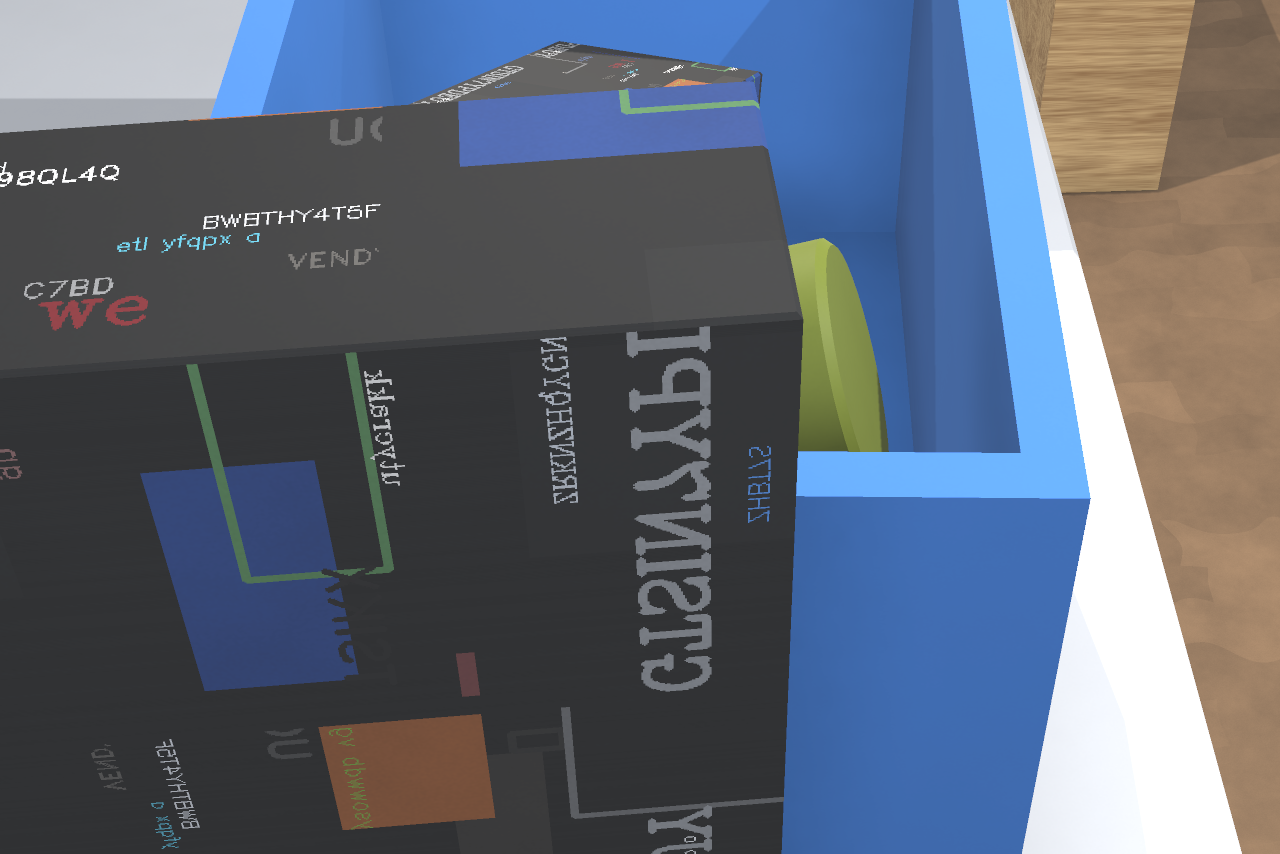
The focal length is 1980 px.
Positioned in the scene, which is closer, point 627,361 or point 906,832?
point 627,361

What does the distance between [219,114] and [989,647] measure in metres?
0.23

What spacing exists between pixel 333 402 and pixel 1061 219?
0.49m

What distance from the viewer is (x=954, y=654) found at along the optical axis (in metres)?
0.42

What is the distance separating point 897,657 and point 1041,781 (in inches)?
5.51

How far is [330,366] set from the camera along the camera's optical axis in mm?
268

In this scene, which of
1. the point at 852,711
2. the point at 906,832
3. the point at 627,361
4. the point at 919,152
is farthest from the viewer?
the point at 919,152

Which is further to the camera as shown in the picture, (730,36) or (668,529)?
(730,36)

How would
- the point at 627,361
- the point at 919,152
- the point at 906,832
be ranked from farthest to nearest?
the point at 919,152 → the point at 906,832 → the point at 627,361

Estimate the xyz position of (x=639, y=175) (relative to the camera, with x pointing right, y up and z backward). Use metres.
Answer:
(0.000, 0.037, -0.291)

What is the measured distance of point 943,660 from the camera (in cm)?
42.7

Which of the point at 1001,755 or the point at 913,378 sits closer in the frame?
the point at 1001,755

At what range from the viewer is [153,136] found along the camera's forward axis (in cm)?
30.1

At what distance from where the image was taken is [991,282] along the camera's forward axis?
1.462ft

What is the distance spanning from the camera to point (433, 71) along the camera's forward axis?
2.197ft

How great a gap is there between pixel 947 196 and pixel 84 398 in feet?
1.05

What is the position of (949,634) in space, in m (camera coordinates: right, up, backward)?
(0.066, -0.044, -0.420)

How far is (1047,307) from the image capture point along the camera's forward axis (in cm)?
43.0

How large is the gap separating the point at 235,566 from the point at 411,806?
6.8 cm

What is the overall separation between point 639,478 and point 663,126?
5.4 centimetres

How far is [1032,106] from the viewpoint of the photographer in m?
0.77

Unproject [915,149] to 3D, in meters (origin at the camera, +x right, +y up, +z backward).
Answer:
(0.088, 0.089, -0.634)

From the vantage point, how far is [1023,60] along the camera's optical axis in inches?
31.19
